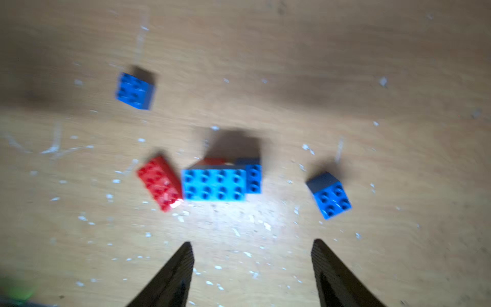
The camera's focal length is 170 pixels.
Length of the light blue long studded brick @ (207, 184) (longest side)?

approx. 6.5 centimetres

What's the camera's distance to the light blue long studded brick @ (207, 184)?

approx. 17.3 centimetres

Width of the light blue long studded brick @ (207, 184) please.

approx. 3.0 centimetres

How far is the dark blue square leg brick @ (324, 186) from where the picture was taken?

approx. 19.2 centimetres

